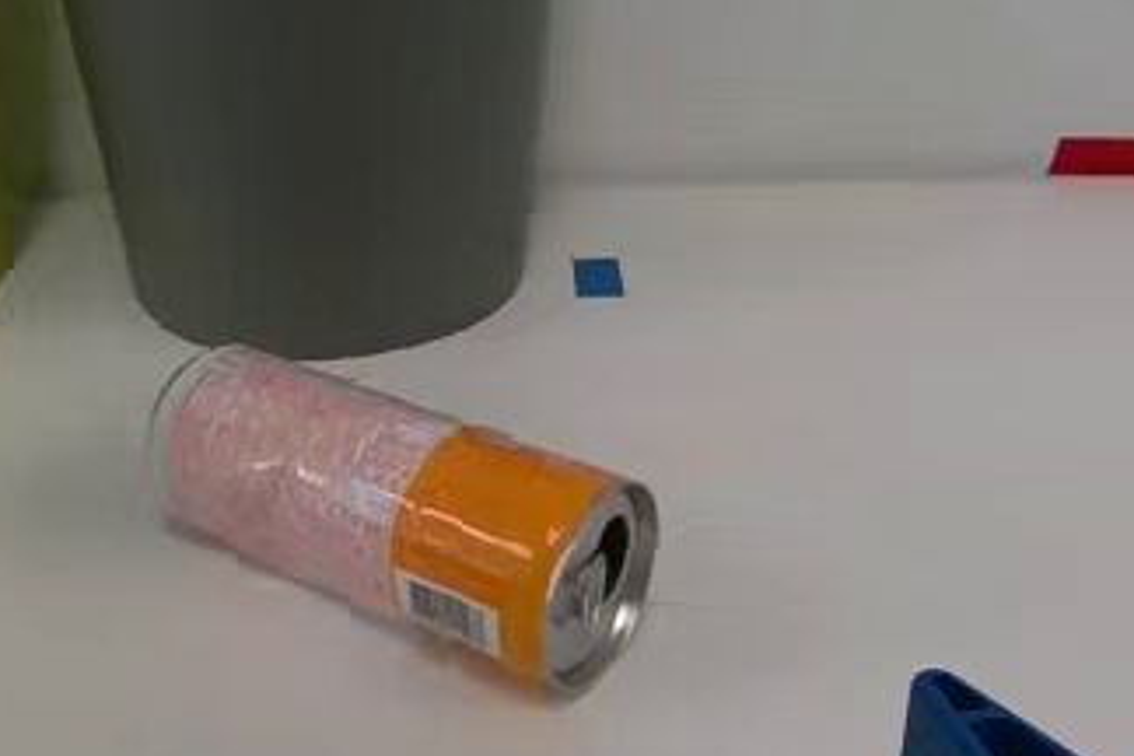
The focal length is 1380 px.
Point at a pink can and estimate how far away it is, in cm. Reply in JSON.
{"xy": [407, 526], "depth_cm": 32.4}
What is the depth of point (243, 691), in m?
0.34
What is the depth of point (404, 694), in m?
0.33
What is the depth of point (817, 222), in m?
0.59
